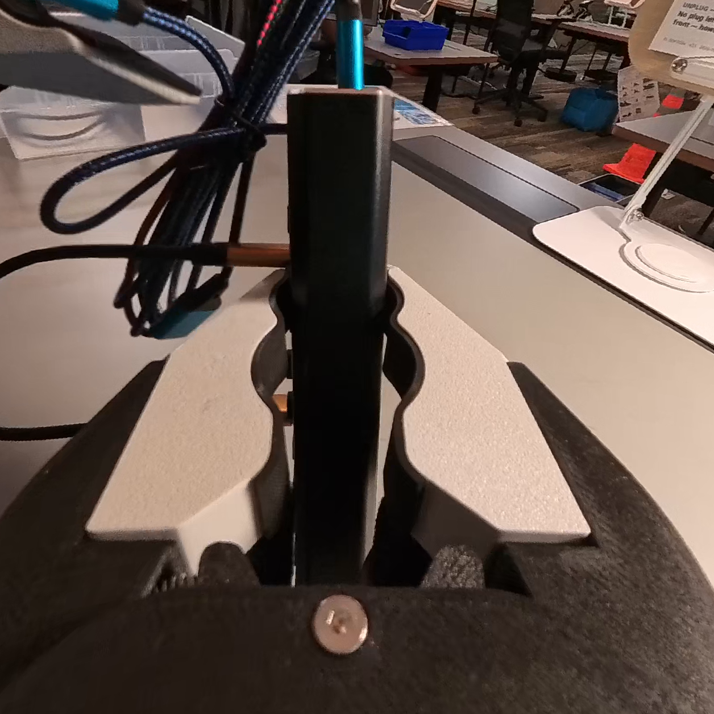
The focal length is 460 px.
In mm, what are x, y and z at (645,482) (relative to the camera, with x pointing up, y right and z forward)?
(-68, 161, 274)

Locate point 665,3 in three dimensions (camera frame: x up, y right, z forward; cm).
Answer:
(33.8, 29.2, 41.2)

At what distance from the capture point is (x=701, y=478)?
0.924 ft

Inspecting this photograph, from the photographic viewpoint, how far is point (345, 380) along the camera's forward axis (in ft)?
0.387

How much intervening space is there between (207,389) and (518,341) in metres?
0.299

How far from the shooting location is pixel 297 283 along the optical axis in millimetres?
111

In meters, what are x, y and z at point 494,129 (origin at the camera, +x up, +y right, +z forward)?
(1.874, 1.105, 3.594)

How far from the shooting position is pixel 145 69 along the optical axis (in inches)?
3.94

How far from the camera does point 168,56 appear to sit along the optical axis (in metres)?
0.466

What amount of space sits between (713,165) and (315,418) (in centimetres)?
171.3

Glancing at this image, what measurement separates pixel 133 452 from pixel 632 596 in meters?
0.074

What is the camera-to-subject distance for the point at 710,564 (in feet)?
0.805

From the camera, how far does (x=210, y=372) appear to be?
9.1cm

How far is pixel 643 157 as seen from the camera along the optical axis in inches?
119.75

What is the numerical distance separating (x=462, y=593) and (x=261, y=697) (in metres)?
0.024

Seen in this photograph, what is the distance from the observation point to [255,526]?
7.5 cm
